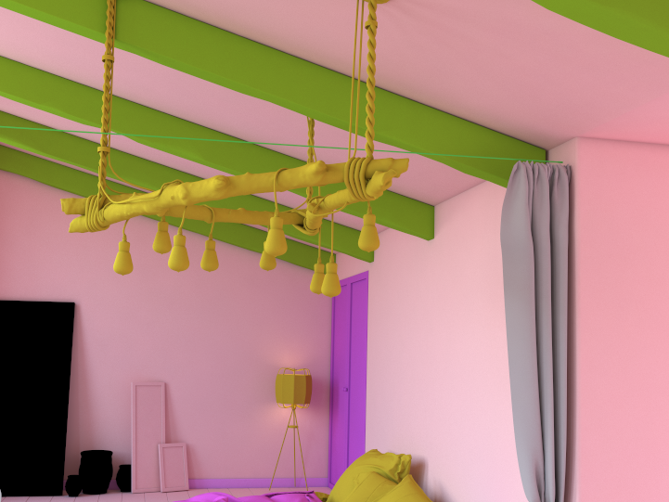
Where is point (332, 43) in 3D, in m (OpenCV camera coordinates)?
(-0.01, -1.12, 4.50)

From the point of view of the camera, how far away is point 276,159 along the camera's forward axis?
6770mm

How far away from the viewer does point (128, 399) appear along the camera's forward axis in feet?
32.2

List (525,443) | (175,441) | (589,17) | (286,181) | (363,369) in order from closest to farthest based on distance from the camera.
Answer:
(589,17) < (286,181) < (525,443) < (363,369) < (175,441)

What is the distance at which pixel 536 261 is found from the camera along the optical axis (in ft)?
15.6

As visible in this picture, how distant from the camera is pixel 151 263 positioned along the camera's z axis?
33.0ft

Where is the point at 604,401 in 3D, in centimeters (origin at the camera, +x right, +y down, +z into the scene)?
(153, 85, 464)

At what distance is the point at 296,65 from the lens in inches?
189

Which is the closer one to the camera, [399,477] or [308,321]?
[399,477]

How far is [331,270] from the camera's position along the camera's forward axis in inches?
165

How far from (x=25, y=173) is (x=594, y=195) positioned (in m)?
7.15

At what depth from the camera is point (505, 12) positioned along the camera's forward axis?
3.70 m

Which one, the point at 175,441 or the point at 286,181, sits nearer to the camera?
the point at 286,181

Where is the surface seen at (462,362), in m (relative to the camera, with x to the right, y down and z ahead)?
(0.97, 0.85, 6.25)

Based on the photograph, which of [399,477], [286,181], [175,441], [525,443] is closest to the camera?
[286,181]

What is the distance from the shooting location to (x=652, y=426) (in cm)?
469

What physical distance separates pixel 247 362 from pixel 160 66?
17.4 feet

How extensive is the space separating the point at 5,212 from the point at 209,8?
6.19m

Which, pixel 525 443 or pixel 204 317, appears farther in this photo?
pixel 204 317

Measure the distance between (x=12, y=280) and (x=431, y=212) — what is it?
17.6 feet

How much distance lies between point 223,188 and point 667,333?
2759mm

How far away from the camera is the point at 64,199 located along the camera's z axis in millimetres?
4406

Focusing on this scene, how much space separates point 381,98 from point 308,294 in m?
5.80
